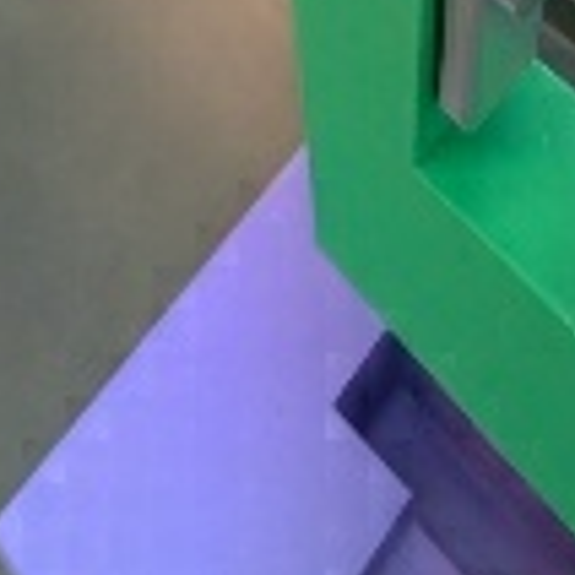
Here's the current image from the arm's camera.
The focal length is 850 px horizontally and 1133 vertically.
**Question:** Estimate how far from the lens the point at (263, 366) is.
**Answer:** 29 cm, roughly.

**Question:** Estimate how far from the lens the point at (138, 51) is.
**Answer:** 42 cm, roughly.

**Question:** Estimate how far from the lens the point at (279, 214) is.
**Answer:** 32 cm, roughly.

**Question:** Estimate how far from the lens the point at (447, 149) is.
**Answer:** 15 cm, roughly.

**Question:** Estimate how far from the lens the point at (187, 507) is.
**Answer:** 28 cm, roughly.

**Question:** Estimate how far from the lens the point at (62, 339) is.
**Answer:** 37 cm, roughly.

